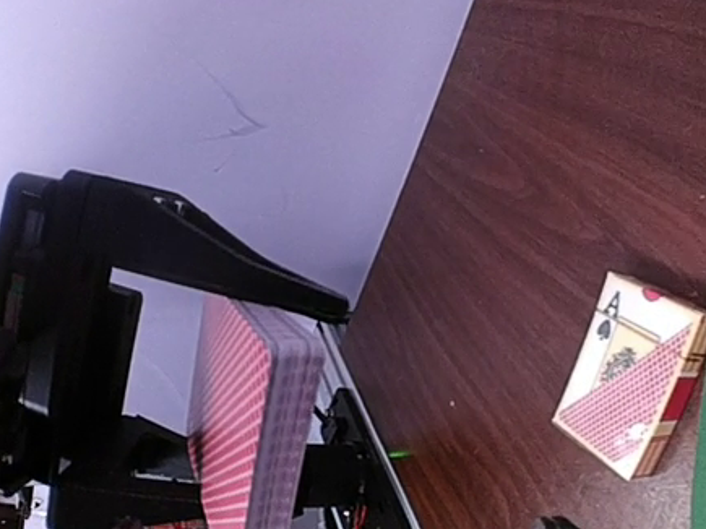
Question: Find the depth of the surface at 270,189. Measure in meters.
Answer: 0.572 m

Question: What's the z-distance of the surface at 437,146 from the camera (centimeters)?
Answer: 49.3 cm

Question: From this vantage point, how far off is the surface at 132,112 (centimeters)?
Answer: 49.1 cm

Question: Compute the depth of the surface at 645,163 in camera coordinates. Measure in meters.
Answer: 0.282 m

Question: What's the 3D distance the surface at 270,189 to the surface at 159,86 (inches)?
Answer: 6.2 in

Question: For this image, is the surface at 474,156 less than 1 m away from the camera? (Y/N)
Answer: Y

